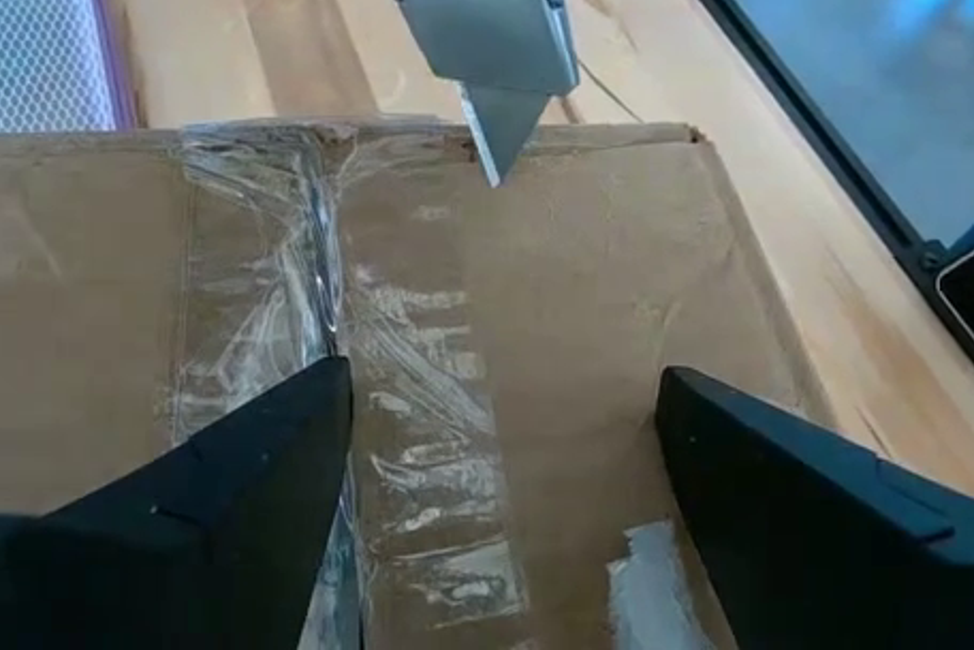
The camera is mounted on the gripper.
1. What lateral offset separates the brown cardboard box at pixel (24, 311) from the gripper's fingertips?
A) 7.8 centimeters to the left B) 7.8 centimeters to the right
A
2. How far does the hand have to reach forward to get level with the brown cardboard box at pixel (24, 311), in centimetres?
0.8 centimeters
